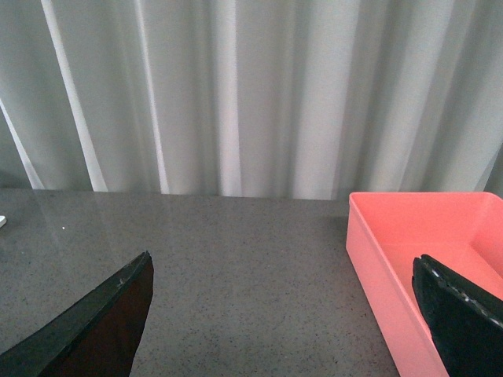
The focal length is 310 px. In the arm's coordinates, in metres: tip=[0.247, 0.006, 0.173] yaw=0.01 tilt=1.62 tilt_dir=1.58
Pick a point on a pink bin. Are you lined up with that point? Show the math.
Pink bin: pixel (385, 298)
Going straight down, the gripper lands: below the image
Offset right in the image ~ 0.152 m
Offset up in the image ~ 0.199 m
Image right, in the arm's axes = (cos(yaw), sin(yaw)) = (cos(0.01), sin(0.01)) = (1.000, 0.010)
Image up, in the arm's axes = (-sin(yaw), cos(yaw)) = (-0.010, 1.000)
Move = offset right * image right + offset up * image up = 0.152 * (1.000, 0.010) + 0.199 * (-0.010, 1.000) = (0.150, 0.201) m
New position = tip + move = (0.247, 0.006) + (0.150, 0.201) = (0.397, 0.207) m
Length of the move = sqrt(0.150**2 + 0.201**2) = 0.251 m
Lined up (within 0.02 m)? 0.251 >= 0.02, so no
